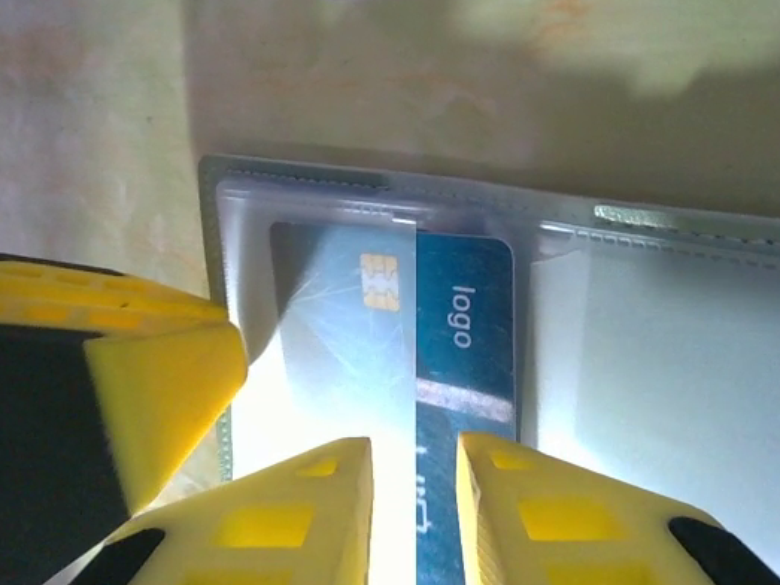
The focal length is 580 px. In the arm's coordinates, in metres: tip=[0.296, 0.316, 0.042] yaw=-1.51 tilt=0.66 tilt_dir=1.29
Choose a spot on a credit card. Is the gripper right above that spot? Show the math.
Credit card: pixel (464, 272)
Going straight down, the gripper lands at: (469, 415)
Offset right in the image ≈ -0.001 m
Offset up in the image ≈ 0.027 m
Image right, in the arm's axes = (cos(yaw), sin(yaw)) = (cos(-1.51), sin(-1.51)) = (0.061, -0.998)
Image up, in the arm's axes = (-sin(yaw), cos(yaw)) = (0.998, 0.061)
Move = offset right × image right + offset up × image up = -0.001 × (0.061, -0.998) + 0.027 × (0.998, 0.061) = (0.027, 0.003) m
New position = tip + move = (0.296, 0.316) + (0.027, 0.003) = (0.323, 0.319) m
Distance to move = √(0.027² + 0.003²) = 0.027 m
Lined up (within 0.02 m)? 0.027 ≥ 0.02, so no
